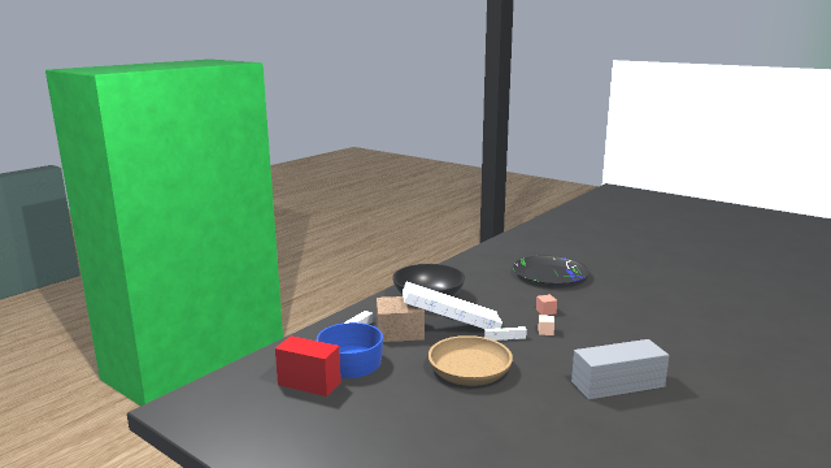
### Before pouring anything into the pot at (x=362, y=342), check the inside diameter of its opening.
9.6 cm

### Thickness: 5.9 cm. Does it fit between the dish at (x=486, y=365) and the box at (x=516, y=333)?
nope

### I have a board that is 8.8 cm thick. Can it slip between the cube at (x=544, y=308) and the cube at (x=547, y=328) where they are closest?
nope

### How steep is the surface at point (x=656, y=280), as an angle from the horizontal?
0°

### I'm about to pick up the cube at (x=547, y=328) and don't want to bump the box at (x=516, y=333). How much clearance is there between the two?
2.6 cm

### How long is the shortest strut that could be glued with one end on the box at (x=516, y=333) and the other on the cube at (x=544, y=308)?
9.0 cm

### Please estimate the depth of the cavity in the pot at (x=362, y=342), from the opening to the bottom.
3.9 cm

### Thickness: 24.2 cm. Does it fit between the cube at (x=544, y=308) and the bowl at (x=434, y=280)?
nope

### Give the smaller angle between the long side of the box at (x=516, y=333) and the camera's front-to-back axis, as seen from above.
83°

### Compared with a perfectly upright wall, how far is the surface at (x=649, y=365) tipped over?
0°

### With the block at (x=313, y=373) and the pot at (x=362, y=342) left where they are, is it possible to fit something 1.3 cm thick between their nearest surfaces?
nope

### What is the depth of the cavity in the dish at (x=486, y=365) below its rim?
1.7 cm

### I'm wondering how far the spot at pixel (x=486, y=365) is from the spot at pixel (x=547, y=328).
15.7 cm

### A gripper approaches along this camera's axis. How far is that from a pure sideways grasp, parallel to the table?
19°

